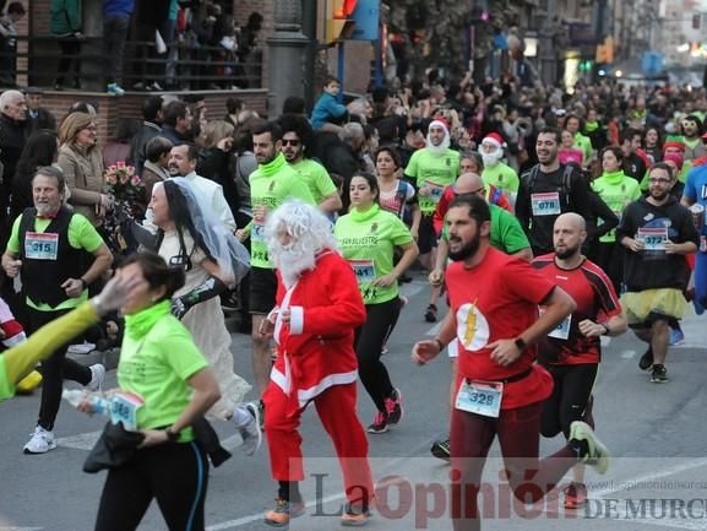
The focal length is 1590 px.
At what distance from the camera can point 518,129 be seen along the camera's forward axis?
26.2m

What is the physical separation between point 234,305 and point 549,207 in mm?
3593

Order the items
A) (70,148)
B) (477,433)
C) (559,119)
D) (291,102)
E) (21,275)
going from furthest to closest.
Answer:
(559,119) → (291,102) → (70,148) → (21,275) → (477,433)

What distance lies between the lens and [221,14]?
21.8 metres

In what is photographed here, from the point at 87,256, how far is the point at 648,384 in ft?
15.6

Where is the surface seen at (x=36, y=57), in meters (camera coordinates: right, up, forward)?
(-3.46, 2.27, 17.33)

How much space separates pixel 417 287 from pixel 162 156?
559 cm

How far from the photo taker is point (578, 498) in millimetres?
8488

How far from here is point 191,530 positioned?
628 centimetres

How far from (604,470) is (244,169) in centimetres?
662

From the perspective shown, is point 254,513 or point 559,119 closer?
point 254,513

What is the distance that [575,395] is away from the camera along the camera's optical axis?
28.6 feet

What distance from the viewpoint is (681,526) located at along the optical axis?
8.16 m

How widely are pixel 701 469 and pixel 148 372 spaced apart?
4.43 m

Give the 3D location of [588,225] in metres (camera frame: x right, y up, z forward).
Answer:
(1.85, 0.32, 12.52)

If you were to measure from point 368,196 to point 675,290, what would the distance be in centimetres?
334

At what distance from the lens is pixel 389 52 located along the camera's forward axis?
32.1m

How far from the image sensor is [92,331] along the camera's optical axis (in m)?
11.8

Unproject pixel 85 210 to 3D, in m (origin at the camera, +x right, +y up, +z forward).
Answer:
(-2.05, 0.42, 12.12)

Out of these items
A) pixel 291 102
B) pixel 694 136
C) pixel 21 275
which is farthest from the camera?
pixel 694 136

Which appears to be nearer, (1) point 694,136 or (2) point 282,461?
(2) point 282,461

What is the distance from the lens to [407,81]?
33.0 m

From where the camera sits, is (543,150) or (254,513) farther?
(543,150)
